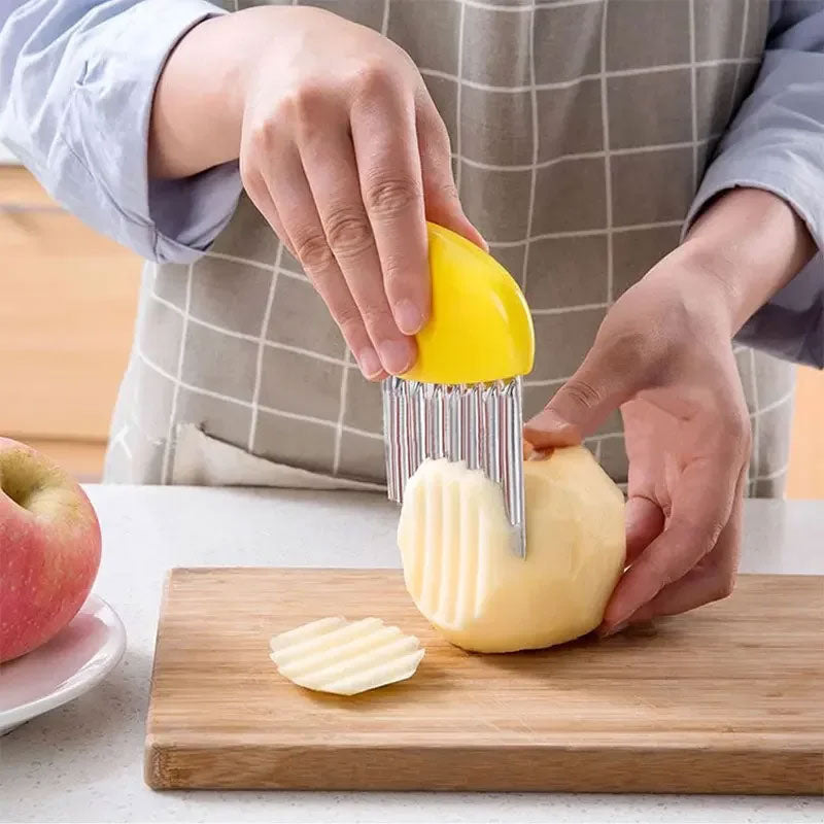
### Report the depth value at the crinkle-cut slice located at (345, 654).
About 69.9 cm

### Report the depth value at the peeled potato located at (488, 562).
About 71.5 cm

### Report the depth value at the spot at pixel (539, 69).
About 86.1 cm

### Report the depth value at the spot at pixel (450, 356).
About 67.2 cm

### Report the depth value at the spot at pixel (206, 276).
About 89.7 cm

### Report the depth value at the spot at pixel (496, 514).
About 71.6 cm

